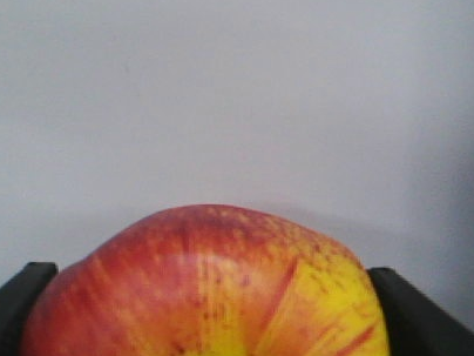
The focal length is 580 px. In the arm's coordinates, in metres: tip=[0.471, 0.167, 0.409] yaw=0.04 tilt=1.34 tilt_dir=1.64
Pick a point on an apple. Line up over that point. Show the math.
Apple: at (209, 346)
Going straight down, the gripper lands at: (214, 306)
Gap right in the picture ~ 0.001 m
Gap up in the picture ~ -0.025 m
Picture right, in the arm's axes = (cos(yaw), sin(yaw)) = (cos(0.04), sin(0.04)) = (0.999, 0.040)
Picture up, in the arm's axes = (-sin(yaw), cos(yaw)) = (-0.040, 0.999)
Move = gap right * picture right + gap up * picture up = 0.001 * (0.999, 0.040) + (-0.025) * (-0.040, 0.999) = (0.002, -0.025) m
Goal = tip + move = (0.471, 0.167) + (0.002, -0.025) = (0.473, 0.142) m
Length of the move = sqrt(0.002**2 + (-0.025)**2) = 0.025 m
Already lined up (within 0.02 m)? 0.025 >= 0.02, so no
